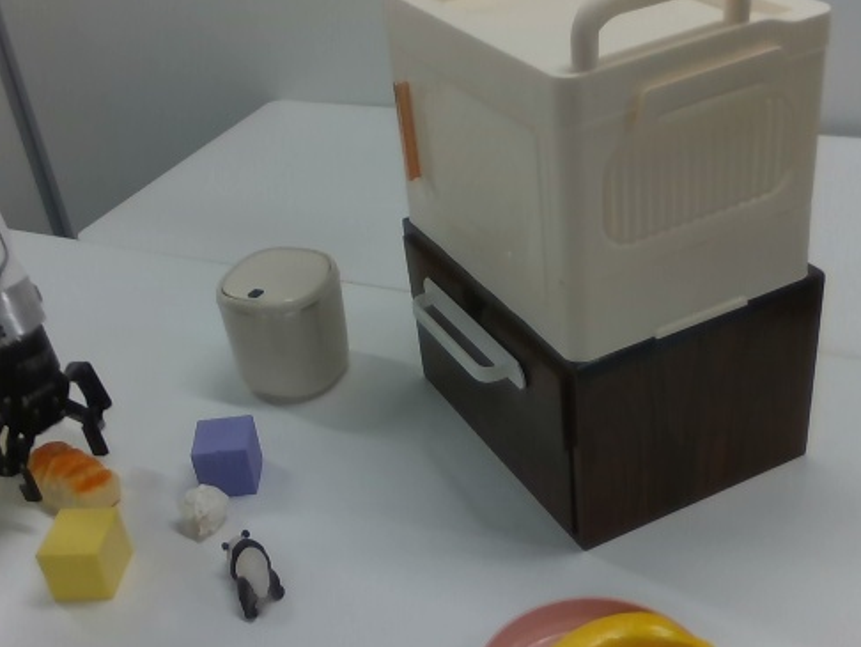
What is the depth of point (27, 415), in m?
1.092
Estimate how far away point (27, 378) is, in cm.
106.9
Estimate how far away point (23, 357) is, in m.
1.064
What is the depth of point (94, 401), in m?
1.174
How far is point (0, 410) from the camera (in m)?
1.084
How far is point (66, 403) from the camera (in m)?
1.124
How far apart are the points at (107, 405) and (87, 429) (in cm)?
3.4
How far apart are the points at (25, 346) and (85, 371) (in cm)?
9.6
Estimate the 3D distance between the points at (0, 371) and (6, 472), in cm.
10.1
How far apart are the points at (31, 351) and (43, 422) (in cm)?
8.3
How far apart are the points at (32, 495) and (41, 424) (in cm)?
7.3
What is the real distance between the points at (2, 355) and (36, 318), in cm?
4.9
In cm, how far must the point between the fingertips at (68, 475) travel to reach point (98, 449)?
4.4
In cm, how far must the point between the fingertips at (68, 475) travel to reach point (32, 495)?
5.1
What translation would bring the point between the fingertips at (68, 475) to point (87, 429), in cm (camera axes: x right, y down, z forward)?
1.5, -4.8, 2.0
